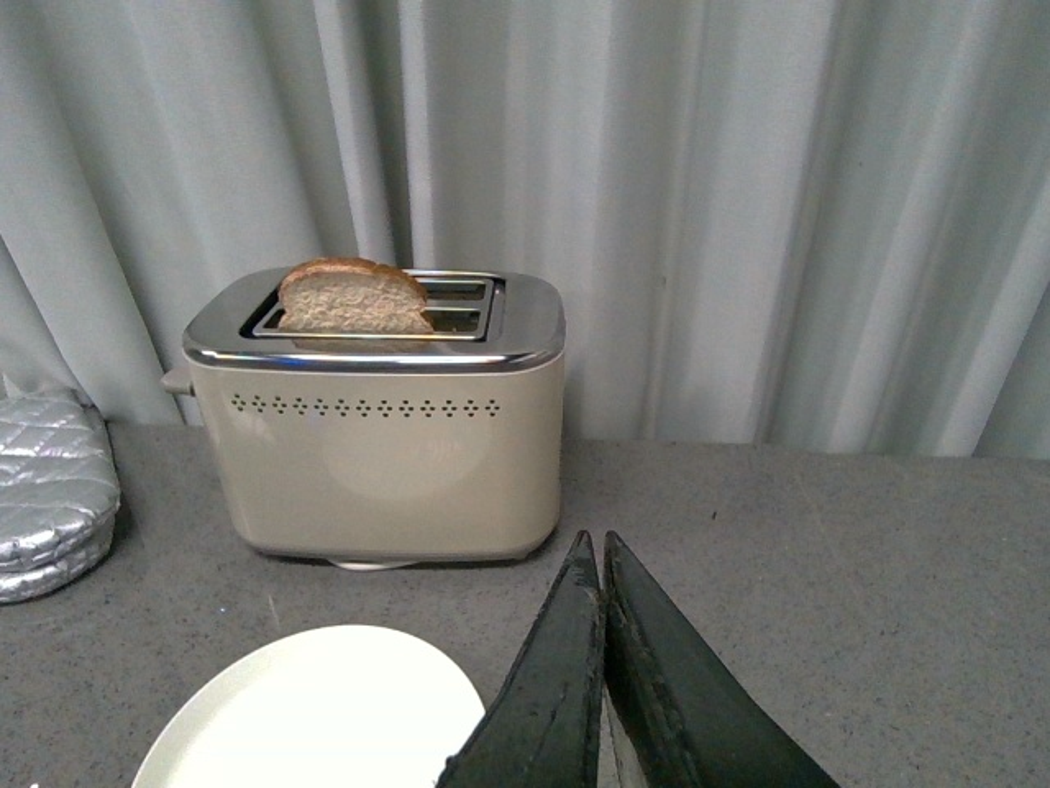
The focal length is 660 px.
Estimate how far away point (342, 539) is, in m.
0.47
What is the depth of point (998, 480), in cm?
59.4
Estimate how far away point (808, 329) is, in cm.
61.1
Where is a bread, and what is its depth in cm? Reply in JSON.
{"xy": [330, 294], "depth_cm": 40.3}
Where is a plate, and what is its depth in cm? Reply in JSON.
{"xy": [345, 706], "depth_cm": 38.7}
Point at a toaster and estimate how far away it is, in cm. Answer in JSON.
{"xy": [369, 450], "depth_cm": 42.3}
